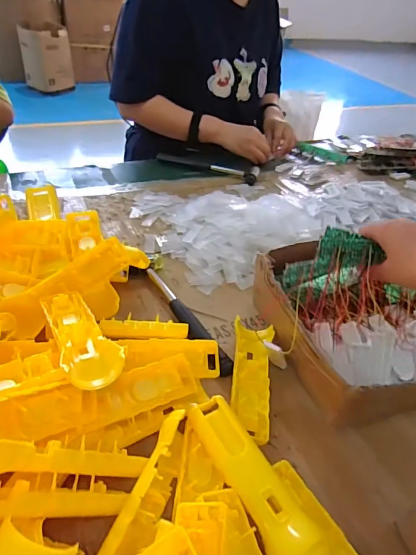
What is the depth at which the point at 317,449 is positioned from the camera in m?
0.43

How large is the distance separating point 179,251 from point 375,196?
43.3 cm

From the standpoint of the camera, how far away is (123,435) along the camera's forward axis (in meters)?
0.41

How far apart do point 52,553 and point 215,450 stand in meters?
0.17

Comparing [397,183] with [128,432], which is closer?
[128,432]

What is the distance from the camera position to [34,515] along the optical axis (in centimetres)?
28.8

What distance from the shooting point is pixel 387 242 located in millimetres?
410

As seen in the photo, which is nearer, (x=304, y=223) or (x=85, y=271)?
(x=85, y=271)

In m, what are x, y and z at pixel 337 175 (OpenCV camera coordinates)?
(0.302, -0.236, 0.949)

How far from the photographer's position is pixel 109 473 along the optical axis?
0.34 m

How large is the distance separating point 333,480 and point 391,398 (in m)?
0.10

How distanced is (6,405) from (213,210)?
48.3 centimetres

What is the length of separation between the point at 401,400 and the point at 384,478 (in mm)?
81

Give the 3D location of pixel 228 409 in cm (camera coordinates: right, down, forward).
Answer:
(2.1, 13.2, 41.3)

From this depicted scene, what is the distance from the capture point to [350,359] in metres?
0.45

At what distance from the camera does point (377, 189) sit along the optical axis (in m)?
0.85

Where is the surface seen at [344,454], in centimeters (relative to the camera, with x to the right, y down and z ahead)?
(14.1, 18.3, 42.7)

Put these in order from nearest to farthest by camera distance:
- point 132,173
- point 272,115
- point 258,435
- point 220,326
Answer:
point 258,435, point 220,326, point 132,173, point 272,115

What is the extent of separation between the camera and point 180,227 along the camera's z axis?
71.4cm

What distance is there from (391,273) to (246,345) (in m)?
0.19

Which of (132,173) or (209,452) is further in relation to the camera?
(132,173)

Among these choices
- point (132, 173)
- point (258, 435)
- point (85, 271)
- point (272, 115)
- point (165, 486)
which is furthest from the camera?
point (272, 115)

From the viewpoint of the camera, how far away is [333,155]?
3.441ft
